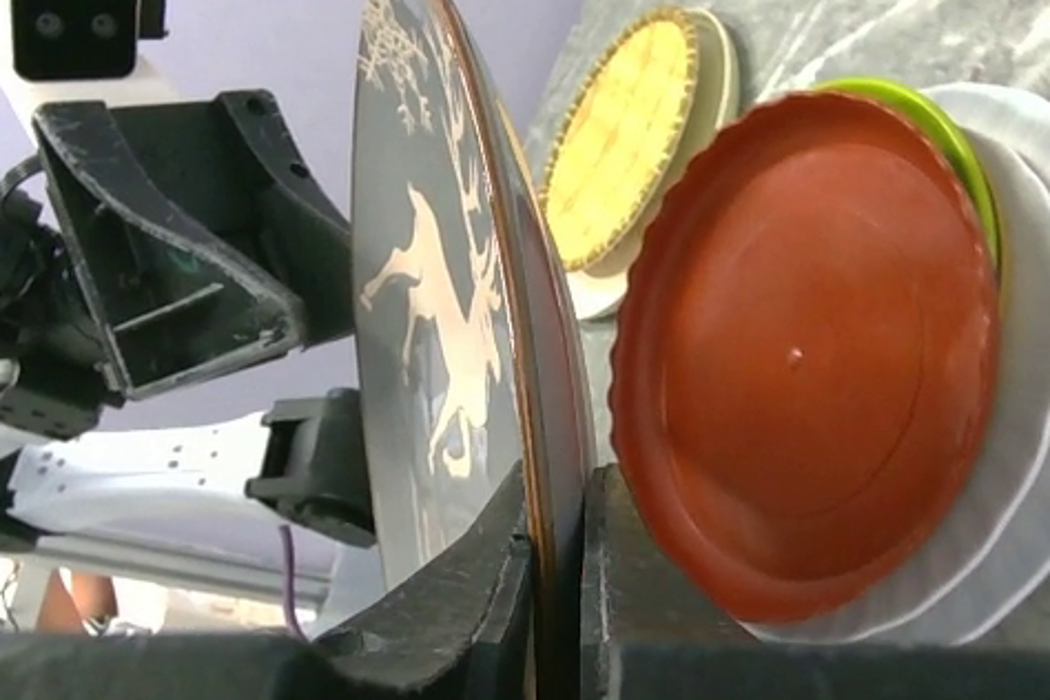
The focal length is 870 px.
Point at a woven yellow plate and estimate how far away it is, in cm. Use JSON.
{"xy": [625, 120], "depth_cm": 57.2}
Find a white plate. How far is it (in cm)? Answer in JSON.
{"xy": [1040, 297], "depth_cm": 23.4}
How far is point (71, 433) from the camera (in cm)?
42.4
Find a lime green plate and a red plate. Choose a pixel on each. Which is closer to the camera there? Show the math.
Lime green plate: pixel (942, 131), depth ~ 26.0 cm
Red plate: pixel (803, 364), depth ~ 29.5 cm
Depths: 26.0 < 29.5
Answer: lime green plate
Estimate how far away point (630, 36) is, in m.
0.585
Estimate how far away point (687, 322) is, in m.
0.349
